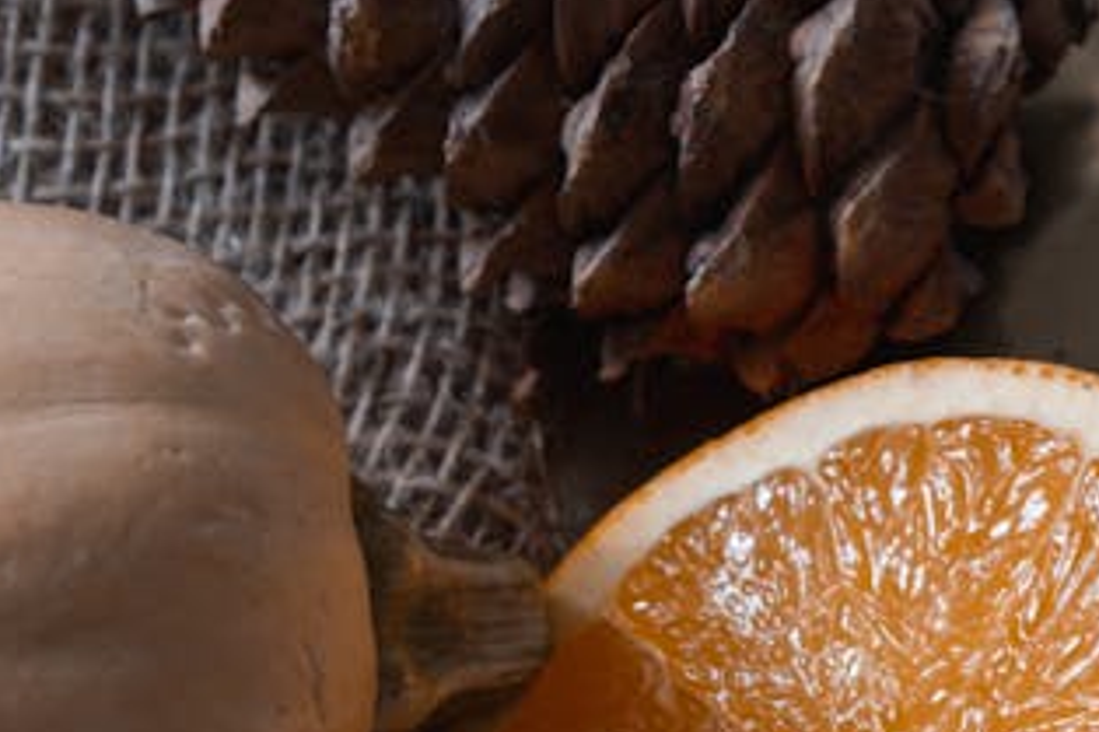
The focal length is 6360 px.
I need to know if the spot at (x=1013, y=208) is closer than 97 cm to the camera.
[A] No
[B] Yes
[B] Yes
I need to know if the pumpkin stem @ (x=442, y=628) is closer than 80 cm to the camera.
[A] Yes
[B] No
[A] Yes
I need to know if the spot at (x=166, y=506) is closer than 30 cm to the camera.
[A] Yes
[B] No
[B] No
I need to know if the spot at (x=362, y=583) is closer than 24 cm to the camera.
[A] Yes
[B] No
[B] No
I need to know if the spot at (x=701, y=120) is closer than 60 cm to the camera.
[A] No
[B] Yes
[B] Yes
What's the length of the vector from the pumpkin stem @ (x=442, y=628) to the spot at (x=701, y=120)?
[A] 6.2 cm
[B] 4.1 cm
[B] 4.1 cm
